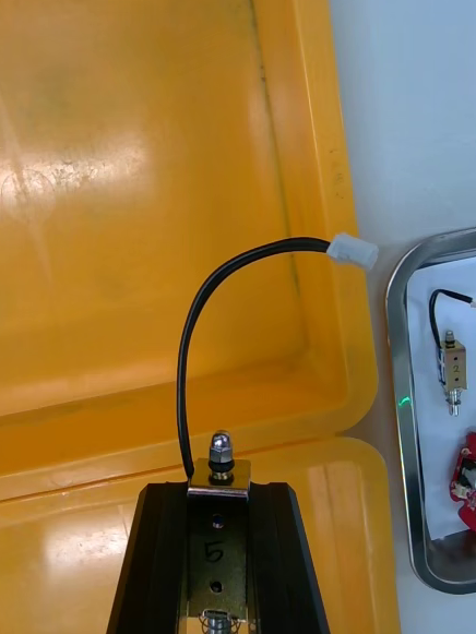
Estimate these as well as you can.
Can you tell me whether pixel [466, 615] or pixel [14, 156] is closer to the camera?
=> Pixel [14, 156] is closest.
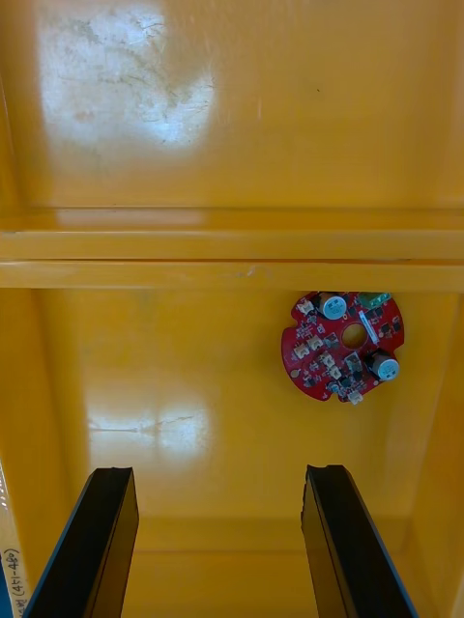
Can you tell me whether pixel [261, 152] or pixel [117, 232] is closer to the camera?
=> Pixel [117, 232] is closest.
